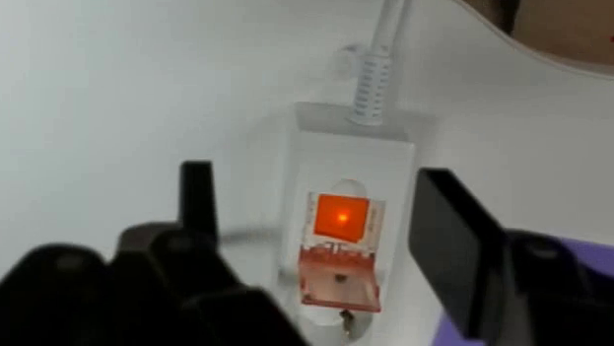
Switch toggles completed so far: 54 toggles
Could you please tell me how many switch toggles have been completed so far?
So far, 54 toggles have been completed.
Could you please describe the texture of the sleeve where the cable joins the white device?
Ribbed, with raised segments
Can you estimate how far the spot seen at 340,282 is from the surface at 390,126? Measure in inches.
2.8in.
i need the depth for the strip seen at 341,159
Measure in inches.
12.3in.
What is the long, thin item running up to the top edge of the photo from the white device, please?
A cable
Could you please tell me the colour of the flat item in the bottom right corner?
Purple
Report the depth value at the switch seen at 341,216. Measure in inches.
12.8in.
